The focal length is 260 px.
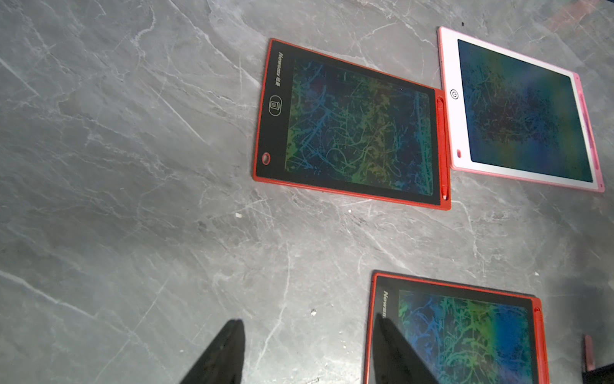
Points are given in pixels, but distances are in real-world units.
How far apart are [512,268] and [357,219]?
0.207 m

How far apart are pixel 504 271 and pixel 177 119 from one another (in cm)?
38.1

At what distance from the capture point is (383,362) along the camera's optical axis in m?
0.083

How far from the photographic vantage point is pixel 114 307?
19.4 cm

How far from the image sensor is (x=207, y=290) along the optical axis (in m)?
0.212

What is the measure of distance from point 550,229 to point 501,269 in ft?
0.351

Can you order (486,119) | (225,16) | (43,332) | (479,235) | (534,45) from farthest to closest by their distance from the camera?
(534,45), (486,119), (479,235), (225,16), (43,332)

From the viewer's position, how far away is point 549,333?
29.3 centimetres

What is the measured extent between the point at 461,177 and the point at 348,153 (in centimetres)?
15.0

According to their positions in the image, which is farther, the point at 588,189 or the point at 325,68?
the point at 588,189

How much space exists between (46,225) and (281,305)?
0.595 ft

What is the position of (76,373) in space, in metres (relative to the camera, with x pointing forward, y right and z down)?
(0.182, -0.155, 0.115)

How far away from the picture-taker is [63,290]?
0.188 meters

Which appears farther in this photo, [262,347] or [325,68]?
[325,68]

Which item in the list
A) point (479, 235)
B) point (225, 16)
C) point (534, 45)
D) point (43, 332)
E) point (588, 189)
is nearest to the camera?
point (43, 332)

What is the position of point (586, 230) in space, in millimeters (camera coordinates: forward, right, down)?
(344, 391, 51)

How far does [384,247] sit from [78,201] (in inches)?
10.30

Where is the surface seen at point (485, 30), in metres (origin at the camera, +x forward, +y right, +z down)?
(0.369, 0.268, -0.227)

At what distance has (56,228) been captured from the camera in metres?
0.193

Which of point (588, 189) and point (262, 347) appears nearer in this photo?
point (262, 347)

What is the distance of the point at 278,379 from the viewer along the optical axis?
0.697ft

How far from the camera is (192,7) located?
25.2 centimetres

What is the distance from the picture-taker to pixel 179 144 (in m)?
0.226
